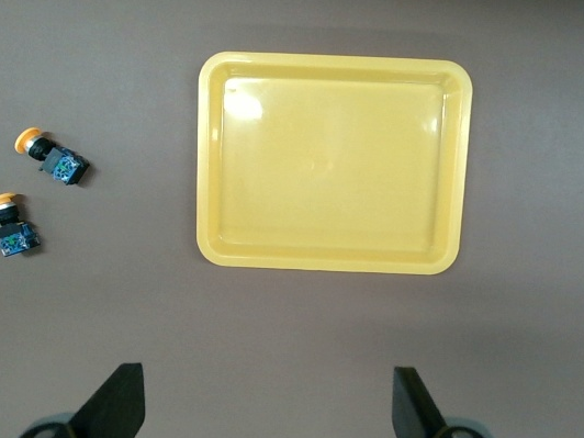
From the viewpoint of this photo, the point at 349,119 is 55 cm away.
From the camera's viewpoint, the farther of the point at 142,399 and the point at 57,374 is the point at 57,374.
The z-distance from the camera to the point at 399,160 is 55 cm.
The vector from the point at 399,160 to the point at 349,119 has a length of 8 cm.
